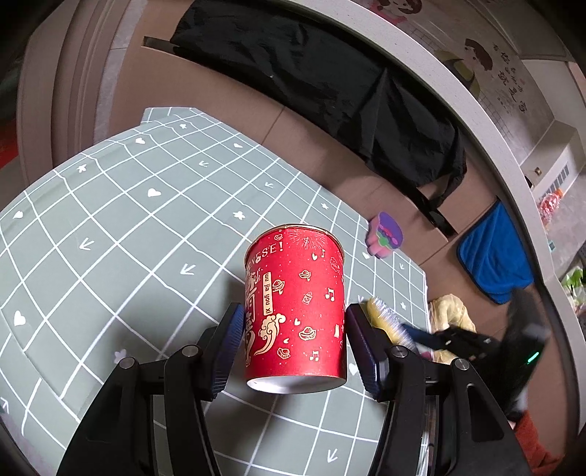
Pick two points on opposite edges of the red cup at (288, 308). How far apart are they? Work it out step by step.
Actual size ~ 5.0 cm
Edge pixels: (245, 310), (344, 307)
Apparent size = sqrt((344 - 245)**2 + (310 - 307)**2) = 99 px
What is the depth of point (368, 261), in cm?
35.1
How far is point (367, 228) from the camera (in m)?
0.416
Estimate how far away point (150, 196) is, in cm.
20.2
